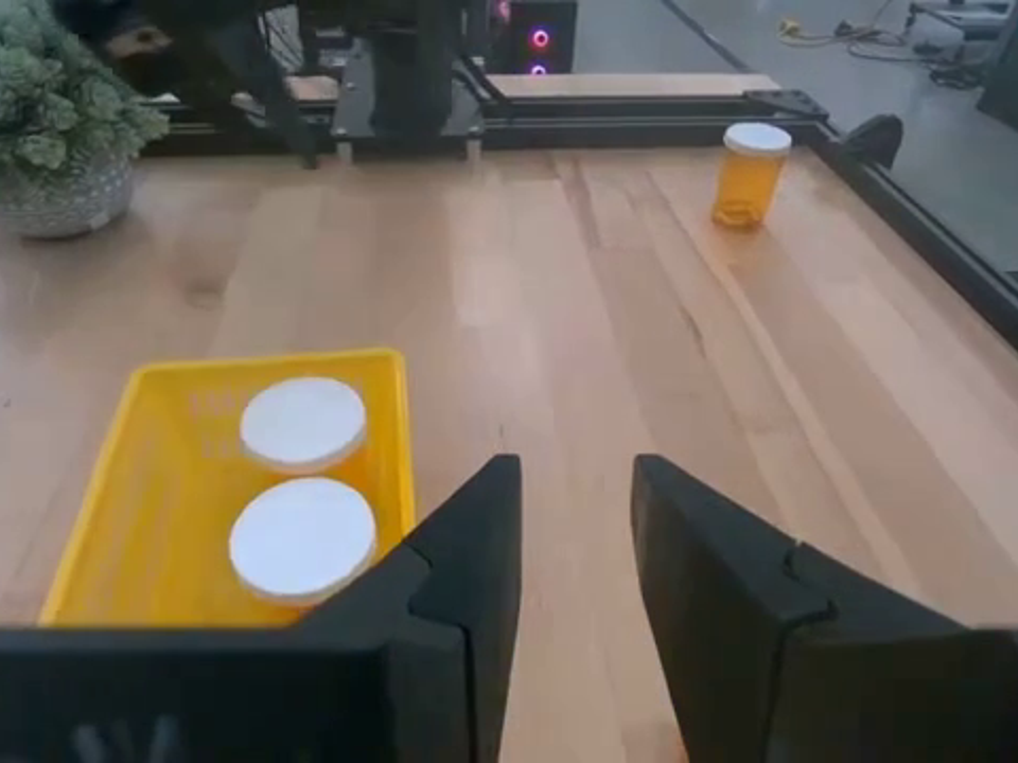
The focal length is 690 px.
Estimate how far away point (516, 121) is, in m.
0.594
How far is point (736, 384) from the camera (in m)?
0.376
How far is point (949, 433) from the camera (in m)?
0.353
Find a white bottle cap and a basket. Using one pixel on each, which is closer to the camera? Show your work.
White bottle cap: pixel (753, 138), depth ≈ 47.7 cm
Basket: pixel (145, 569), depth ≈ 26.7 cm
Compare the depths: 26.7 < 47.7
Answer: basket
